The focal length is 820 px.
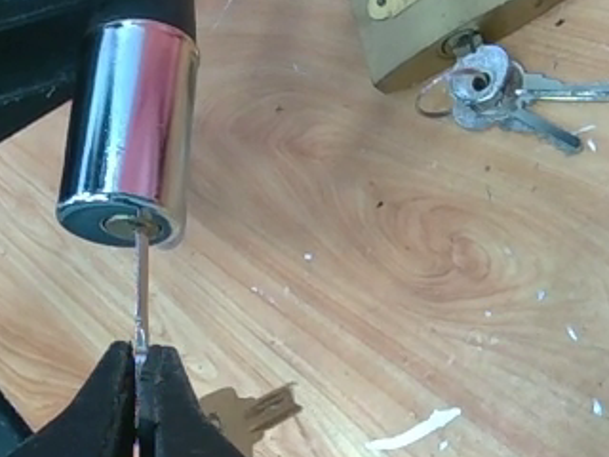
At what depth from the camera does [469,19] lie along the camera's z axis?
0.26 m

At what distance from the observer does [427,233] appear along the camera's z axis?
274 mm

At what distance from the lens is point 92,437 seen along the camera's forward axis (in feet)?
0.32

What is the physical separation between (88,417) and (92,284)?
0.27 m

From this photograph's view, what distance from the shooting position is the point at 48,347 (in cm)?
37.4

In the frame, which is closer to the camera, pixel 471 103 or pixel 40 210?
pixel 471 103

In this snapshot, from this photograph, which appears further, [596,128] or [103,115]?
[596,128]

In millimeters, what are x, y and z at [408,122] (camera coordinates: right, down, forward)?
(34, -35, 287)

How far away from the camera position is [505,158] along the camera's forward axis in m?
0.26

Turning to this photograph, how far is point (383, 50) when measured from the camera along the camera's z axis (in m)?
0.28

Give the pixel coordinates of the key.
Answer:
(137, 290)

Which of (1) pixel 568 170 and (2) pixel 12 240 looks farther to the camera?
(2) pixel 12 240

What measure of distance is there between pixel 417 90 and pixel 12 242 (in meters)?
0.23

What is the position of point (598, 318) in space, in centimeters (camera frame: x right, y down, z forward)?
(7.9, 2.5, 23.8)

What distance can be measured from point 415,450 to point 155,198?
14.5 centimetres

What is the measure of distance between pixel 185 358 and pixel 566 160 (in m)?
0.16

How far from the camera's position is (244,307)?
310mm

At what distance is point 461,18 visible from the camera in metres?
0.27
